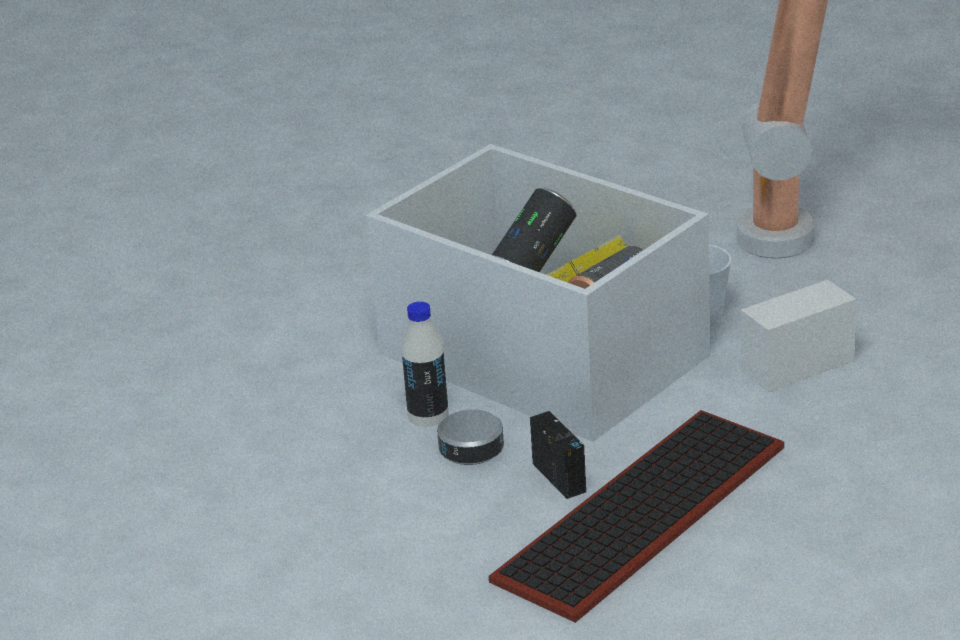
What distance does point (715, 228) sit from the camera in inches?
128.85

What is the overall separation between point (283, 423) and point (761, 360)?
2.106 feet

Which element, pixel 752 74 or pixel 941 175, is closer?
pixel 941 175

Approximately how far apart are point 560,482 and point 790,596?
13.59 inches

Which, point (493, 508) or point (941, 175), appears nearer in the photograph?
point (493, 508)

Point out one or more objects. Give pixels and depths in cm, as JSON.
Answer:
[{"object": "bottle", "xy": [424, 368], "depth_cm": 280.7}, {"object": "can", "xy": [537, 230], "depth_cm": 285.1}]

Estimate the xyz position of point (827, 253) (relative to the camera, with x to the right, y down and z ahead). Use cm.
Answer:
(51.3, -9.8, 318.5)

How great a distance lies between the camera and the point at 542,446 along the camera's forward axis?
8.904 ft

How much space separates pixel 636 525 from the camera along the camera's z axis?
8.552ft

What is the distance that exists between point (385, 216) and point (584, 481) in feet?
1.60

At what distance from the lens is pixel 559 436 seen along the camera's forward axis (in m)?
2.68

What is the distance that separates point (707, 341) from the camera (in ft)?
9.66

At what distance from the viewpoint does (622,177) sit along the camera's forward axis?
135.36 inches

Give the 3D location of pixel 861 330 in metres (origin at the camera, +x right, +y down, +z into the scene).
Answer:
(0.529, 0.015, 2.992)

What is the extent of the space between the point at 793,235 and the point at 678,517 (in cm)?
69.5

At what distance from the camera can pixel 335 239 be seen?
10.892 feet

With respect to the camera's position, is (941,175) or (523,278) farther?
(941,175)

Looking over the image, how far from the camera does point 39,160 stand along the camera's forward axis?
3.63 metres
